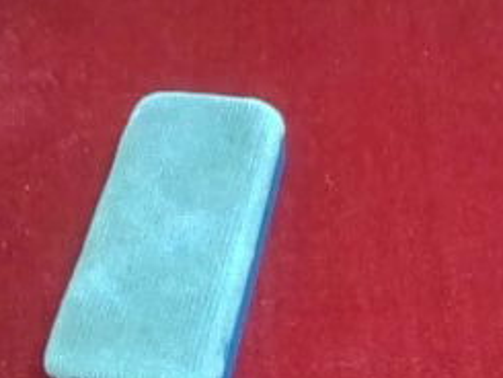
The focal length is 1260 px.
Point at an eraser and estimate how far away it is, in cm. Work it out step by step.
Pixel: (165, 251)
Opposite edges: (90, 229), (257, 271)
Span in the image = sqrt((257 - 90)^2 + (271 - 229)^2) = 172 px
Physical span: about 5.6 cm
Depth = focal length * physical span / span in the image = 1260 * 5.6 / 172 = 41.0 cm
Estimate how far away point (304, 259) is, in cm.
42.5
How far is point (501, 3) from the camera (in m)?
0.484
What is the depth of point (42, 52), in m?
0.486
